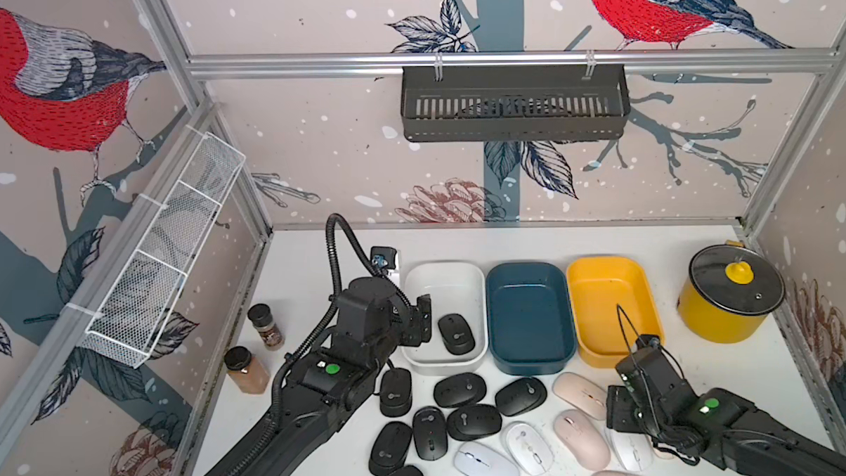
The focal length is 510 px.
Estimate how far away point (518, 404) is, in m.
0.922
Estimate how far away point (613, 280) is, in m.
1.111
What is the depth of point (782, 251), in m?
1.139
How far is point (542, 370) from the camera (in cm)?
97.6
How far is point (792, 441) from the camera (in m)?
0.521
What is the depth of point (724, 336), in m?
1.021
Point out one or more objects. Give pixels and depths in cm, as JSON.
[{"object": "black mouse", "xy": [524, 395], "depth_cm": 92.1}, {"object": "yellow pot", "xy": [721, 301], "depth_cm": 93.7}, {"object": "glass lid yellow knob", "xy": [738, 277], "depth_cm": 95.2}, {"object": "teal storage box", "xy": [531, 311], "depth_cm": 106.8}, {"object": "black mouse centre small", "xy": [431, 438], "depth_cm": 87.2}, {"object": "black mouse", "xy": [462, 388], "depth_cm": 93.2}]
